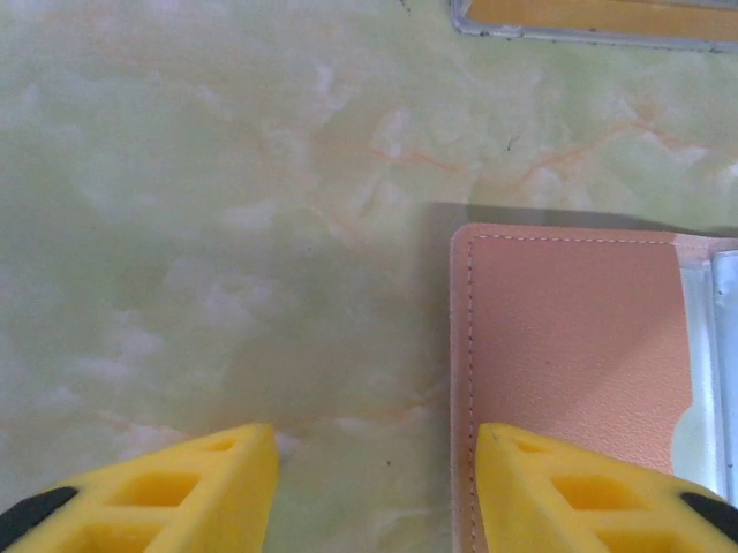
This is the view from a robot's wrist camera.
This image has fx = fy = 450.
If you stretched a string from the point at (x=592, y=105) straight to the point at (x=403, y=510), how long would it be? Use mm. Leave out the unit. 112
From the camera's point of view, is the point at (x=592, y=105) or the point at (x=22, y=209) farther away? point at (x=592, y=105)
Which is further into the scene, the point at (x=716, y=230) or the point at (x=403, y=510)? point at (x=716, y=230)
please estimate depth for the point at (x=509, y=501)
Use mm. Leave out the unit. 72
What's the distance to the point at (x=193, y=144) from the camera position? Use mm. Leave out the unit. 96
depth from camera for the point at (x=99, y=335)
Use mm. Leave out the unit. 90
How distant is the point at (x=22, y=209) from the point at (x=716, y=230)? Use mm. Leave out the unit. 170
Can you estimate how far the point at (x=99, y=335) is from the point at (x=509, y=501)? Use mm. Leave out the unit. 82
